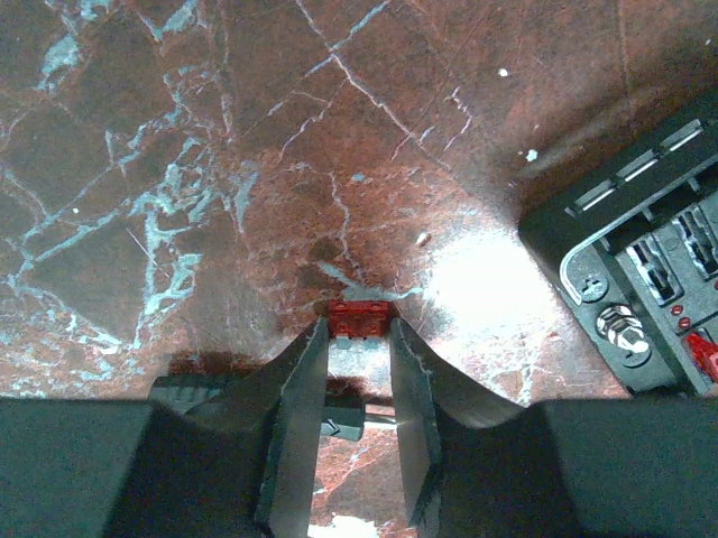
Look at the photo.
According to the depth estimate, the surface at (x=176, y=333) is 15.2 cm from the camera.
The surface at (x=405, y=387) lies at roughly 11.0 cm from the camera.
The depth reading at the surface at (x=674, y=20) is 11.5 cm.
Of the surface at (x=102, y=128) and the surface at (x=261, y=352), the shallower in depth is the surface at (x=102, y=128).
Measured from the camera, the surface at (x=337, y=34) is 11.7 cm away.
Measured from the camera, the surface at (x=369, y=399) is 16.3 cm away.
